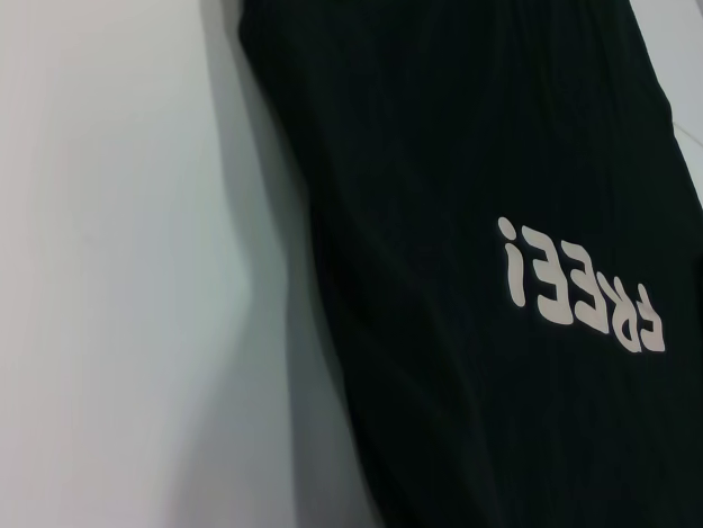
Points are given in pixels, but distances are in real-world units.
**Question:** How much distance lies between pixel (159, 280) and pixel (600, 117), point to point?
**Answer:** It comes to 41.1 cm.

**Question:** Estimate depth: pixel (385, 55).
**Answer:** Depth: 31.9 cm.

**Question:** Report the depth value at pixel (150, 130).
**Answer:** Pixel (150, 130) sits about 21.5 cm away.

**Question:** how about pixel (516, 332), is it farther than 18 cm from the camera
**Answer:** Yes

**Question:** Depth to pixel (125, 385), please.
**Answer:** I'd say 17.7 cm.

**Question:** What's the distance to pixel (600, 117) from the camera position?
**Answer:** 51.3 cm or so.

